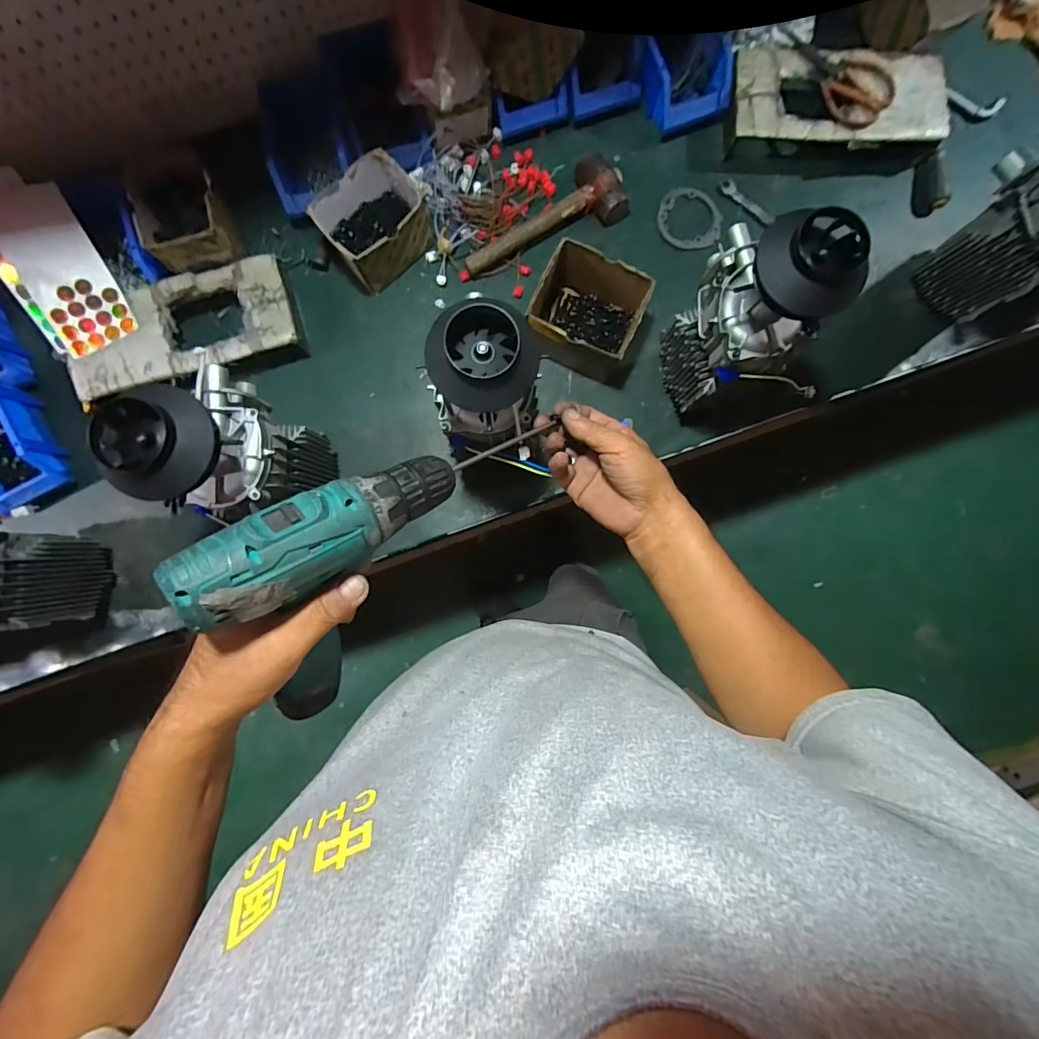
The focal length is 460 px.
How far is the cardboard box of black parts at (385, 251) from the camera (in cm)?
70.7
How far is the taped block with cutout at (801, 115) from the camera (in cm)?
75.3
